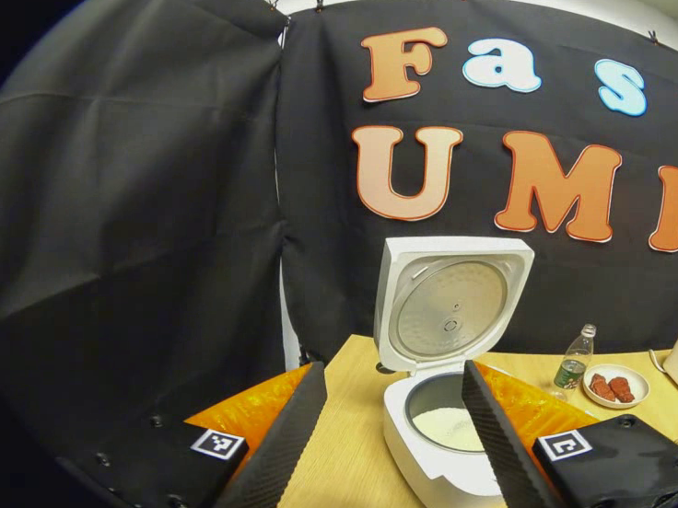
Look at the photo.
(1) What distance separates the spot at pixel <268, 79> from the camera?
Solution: 819 millimeters
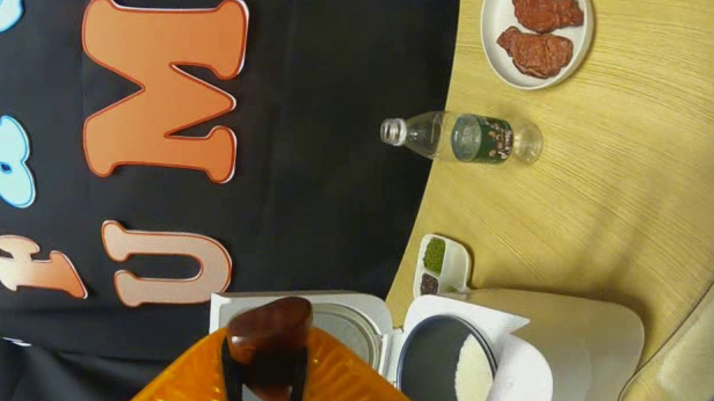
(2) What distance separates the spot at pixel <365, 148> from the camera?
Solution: 730 millimeters
